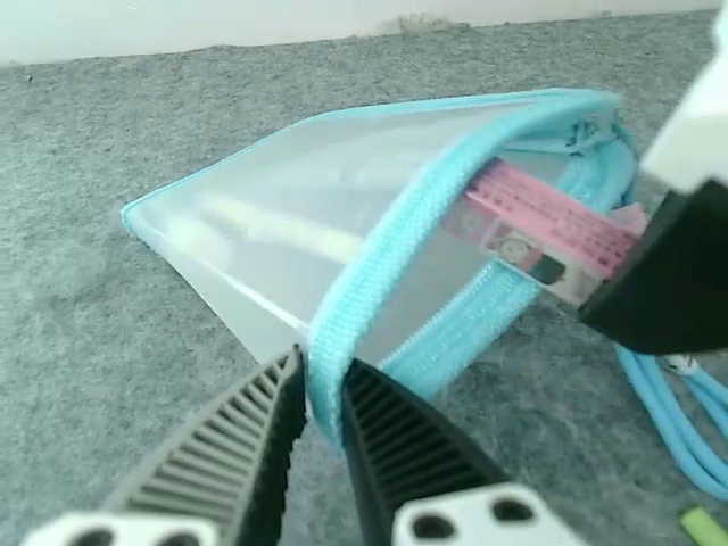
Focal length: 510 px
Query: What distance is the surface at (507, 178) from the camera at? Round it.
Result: about 12 centimeters
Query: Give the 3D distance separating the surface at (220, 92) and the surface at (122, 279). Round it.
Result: about 17 centimeters
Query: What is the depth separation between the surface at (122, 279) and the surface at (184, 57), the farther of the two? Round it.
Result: about 15 centimeters
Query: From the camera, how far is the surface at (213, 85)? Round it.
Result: about 37 centimeters
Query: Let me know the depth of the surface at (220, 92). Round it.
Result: about 37 centimeters
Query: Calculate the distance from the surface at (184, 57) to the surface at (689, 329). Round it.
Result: about 41 centimeters
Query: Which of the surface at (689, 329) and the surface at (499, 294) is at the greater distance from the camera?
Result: the surface at (499, 294)
